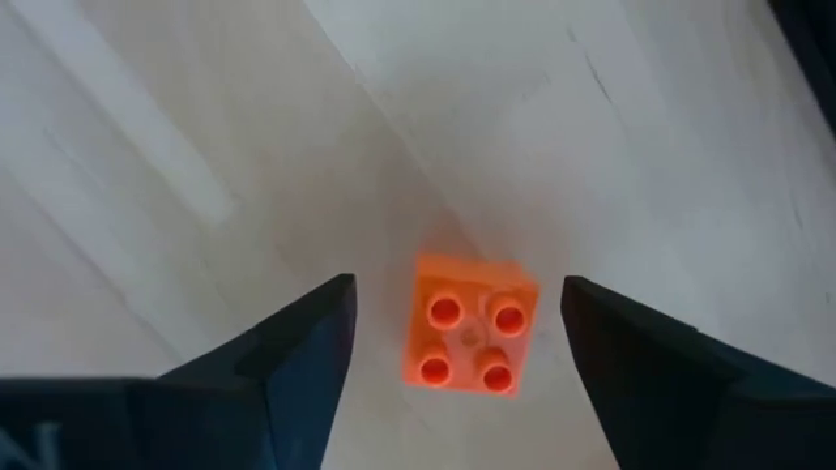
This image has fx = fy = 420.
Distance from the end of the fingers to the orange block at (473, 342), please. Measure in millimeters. 12
